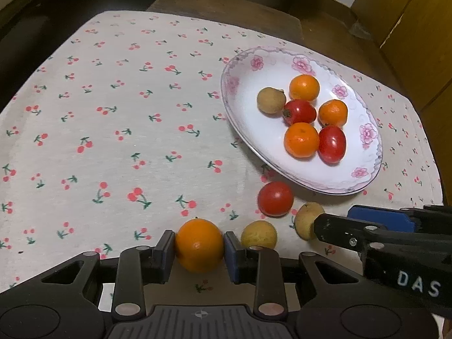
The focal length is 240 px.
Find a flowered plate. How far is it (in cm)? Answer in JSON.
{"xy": [364, 131], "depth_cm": 22.8}
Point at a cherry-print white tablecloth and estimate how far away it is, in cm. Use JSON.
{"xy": [103, 143], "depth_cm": 19.7}
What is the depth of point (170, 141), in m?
0.209
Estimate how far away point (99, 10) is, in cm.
38.4
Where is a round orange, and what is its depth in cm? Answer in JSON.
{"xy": [199, 245], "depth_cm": 14.0}
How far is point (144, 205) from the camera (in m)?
0.182
